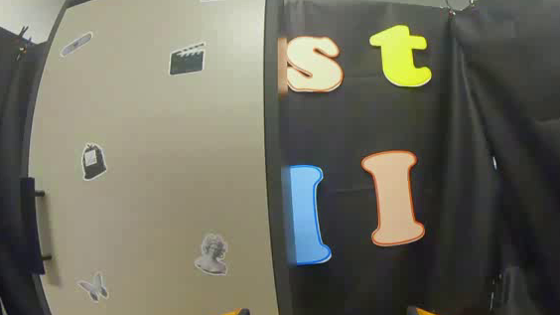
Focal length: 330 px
[request] Given the point at (499, 161) and the point at (186, 102), return the one closer to the camera.
[reply] the point at (186, 102)
[request] Check whether the point at (365, 15) lies at a greater depth than the point at (209, 32). (yes/no)
[reply] yes
[request] Compare the depth of the point at (307, 65) and the point at (193, 240); which is closer to the camera?
[reply] the point at (193, 240)
[request] Distance of the point at (365, 15) relative to the point at (209, 32)? Measure in centimetres.
[reply] ~76.2 cm
[request] how far the point at (507, 286) from the point at (186, 102)
Measure in centimetres.
[reply] ~75.8 cm
[request] What's the 3D distance the point at (499, 161) to the point at (307, 65)? Measure in centimetres.
[reply] ~62.8 cm
